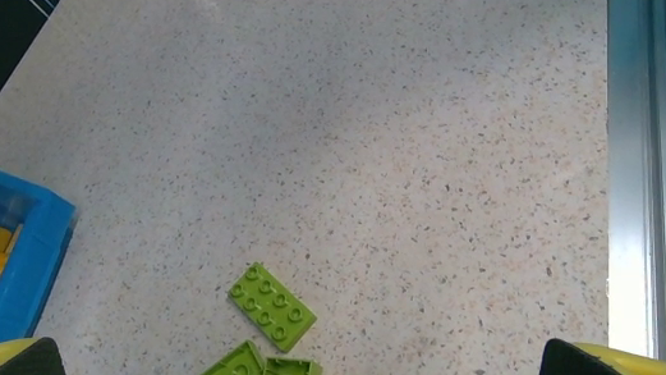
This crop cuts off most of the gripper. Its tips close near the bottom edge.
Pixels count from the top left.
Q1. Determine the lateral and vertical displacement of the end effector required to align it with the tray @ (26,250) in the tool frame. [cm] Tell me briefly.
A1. Move 22.5 centimeters left and 15.8 centimeters down.

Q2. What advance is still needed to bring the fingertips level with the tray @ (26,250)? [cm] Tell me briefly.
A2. The tray @ (26,250) is 26.4 centimeters ahead.

